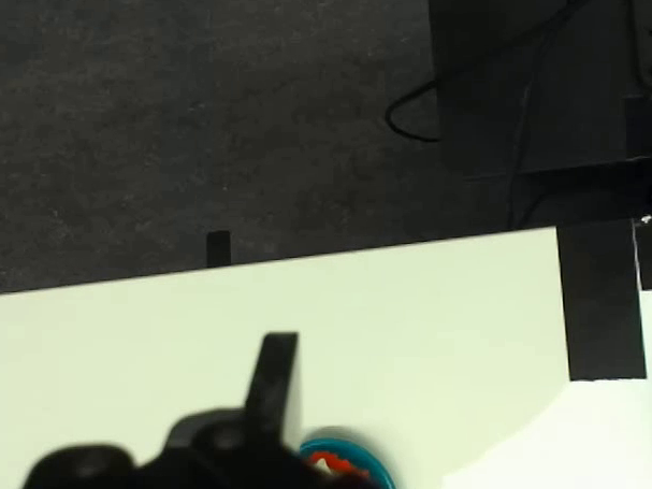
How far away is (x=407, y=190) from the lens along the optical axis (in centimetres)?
145.8

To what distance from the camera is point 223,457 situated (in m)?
0.110

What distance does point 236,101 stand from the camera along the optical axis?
1570 mm

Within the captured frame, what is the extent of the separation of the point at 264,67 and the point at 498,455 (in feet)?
3.735

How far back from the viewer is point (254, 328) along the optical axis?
0.625 m

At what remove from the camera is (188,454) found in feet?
0.371

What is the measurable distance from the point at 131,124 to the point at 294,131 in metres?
0.358

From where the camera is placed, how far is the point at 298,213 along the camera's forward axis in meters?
1.525

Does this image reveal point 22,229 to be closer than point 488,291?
No

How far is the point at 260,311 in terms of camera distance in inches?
24.54

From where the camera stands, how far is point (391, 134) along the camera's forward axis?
4.821ft

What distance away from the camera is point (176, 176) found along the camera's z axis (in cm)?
160.8

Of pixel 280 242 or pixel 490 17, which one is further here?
pixel 280 242

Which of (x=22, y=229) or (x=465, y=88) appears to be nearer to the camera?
(x=465, y=88)

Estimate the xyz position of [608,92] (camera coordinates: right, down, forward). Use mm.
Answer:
(192, -103, 530)

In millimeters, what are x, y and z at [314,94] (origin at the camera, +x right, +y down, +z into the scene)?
(-22, -288, 1519)

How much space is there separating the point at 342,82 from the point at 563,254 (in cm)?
101.6

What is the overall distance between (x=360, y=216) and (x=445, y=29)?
92.4cm

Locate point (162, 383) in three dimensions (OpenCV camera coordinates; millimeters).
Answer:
(-134, 114, 649)

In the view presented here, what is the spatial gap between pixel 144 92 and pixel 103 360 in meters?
1.064

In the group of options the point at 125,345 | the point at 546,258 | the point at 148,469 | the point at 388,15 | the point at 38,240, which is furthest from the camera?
the point at 38,240

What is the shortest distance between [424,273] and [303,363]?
11.9 centimetres

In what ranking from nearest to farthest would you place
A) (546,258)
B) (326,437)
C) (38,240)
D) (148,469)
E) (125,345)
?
(148,469) → (546,258) → (326,437) → (125,345) → (38,240)
